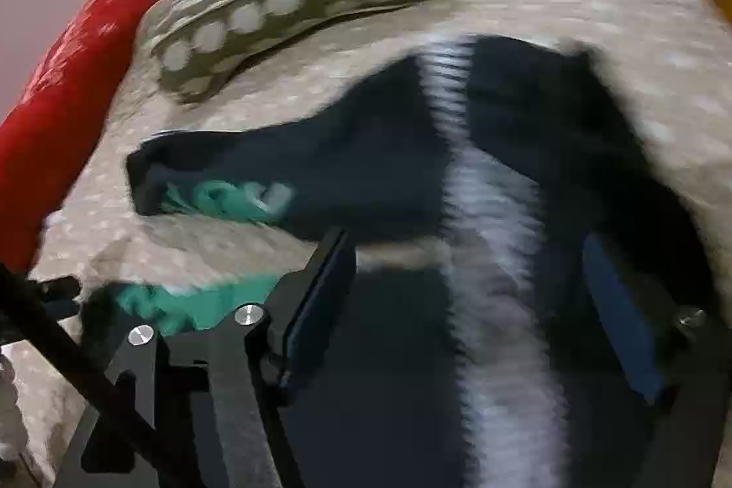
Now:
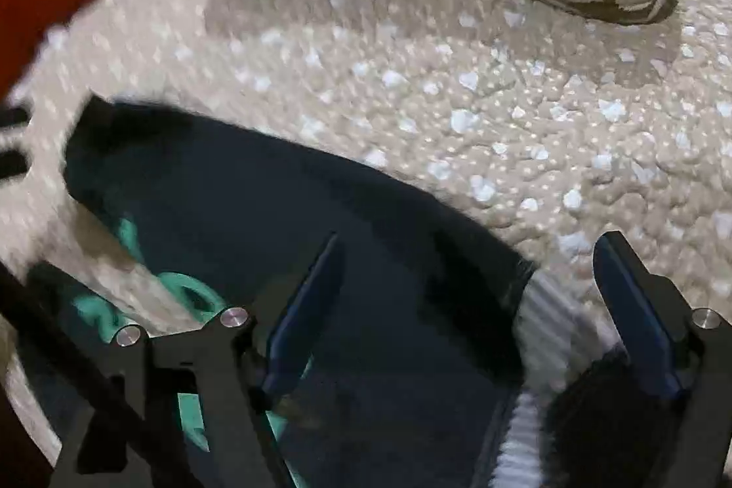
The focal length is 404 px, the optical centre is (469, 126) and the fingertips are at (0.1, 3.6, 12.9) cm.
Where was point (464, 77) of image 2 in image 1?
[333, 73]
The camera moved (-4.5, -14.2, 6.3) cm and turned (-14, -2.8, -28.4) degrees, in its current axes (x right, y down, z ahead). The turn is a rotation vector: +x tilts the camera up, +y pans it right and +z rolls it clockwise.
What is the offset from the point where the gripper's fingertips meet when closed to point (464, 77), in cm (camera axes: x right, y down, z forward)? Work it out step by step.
Same point in image 1: (333, 73)
Lens distortion: small
Without the rotation = (333, 73) rotated by (14, 2.8, 28.4) degrees = (413, -87)
Parallax in y = -87 - 77 = -164 px
Pixels from centre = -87 - 126 = -213 px
Depth = (focal length · move down - pixels from centre · move ahead) / parallax = (404 · (-14.2) - (-213) · 6.3) / (-164) = (-5736.8 - (-1341.9)) / (-164) = -4394.9 / (-164) = 26.8 cm
Right of the camera = (x - centre x) · depth / focal length = (464 - 469) · 26.8 / 404 = -0.3 cm
Down from the camera = (y - centre y) · depth / focal length = (77 - 126) · 26.8 / 404 = -3.3 cm
Offset = (right, down, depth) - fingertips = (-0.3, -3.3, 26.8) - (0.1, 3.6, 12.9) = (-0.4, -6.9, 13.9) cm
Is that point where the fingertips would close? no
